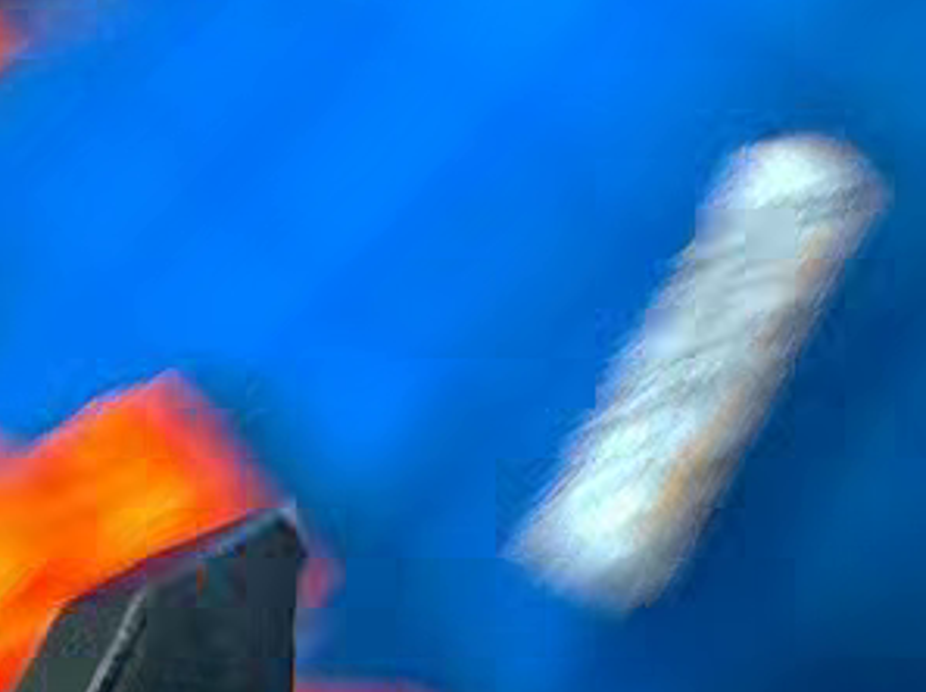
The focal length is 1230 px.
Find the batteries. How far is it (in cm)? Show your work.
Location: (696, 372)
Edge pixels: (570, 601), (834, 137)
Span in pixels = sqrt((834 - 570)^2 + (601 - 137)^2) = 534 px
True span: about 6.9 cm
Depth = focal length * true span / span in pixels = 1230 * 6.9 / 534 = 15.9 cm
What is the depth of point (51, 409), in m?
0.17
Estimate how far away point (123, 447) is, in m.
0.15
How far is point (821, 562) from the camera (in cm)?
14.0
